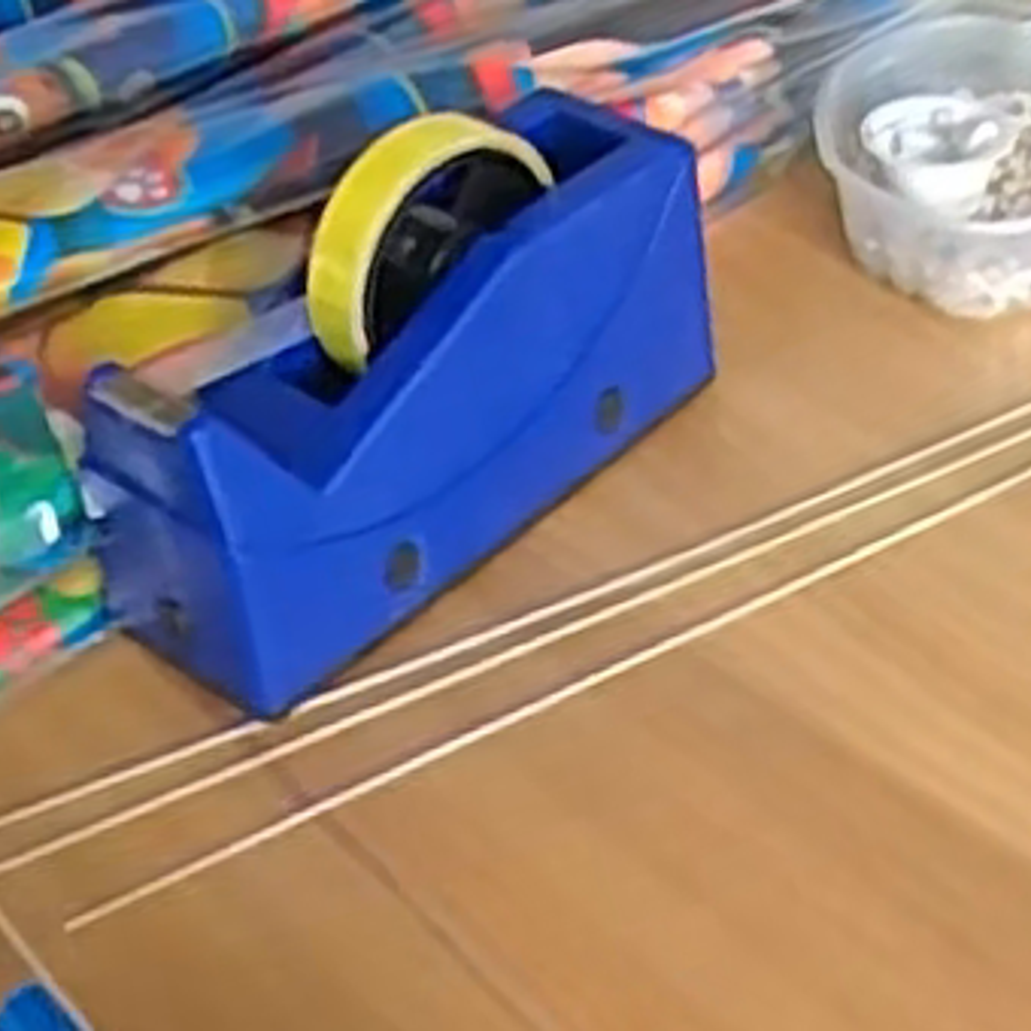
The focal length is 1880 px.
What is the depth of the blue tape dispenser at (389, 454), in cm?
55.7
